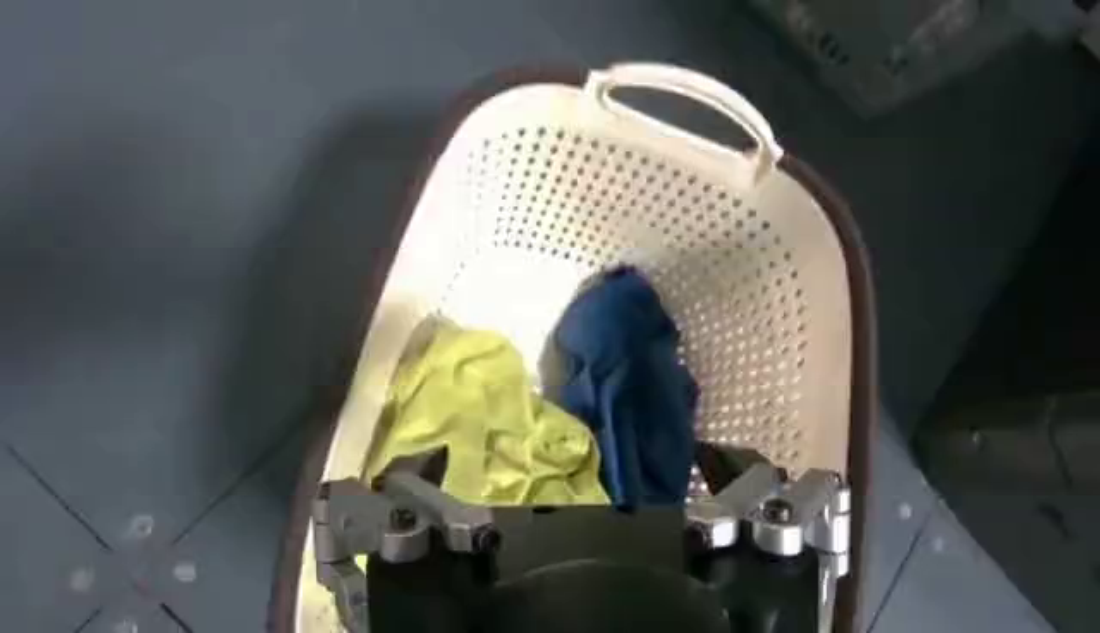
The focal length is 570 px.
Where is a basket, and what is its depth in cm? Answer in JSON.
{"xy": [774, 308], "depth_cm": 44.5}
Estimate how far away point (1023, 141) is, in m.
0.799
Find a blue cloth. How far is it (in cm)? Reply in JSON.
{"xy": [626, 379], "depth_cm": 50.2}
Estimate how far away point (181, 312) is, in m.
0.458
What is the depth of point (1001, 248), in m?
0.736
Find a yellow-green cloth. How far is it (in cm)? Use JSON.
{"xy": [475, 413], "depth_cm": 42.6}
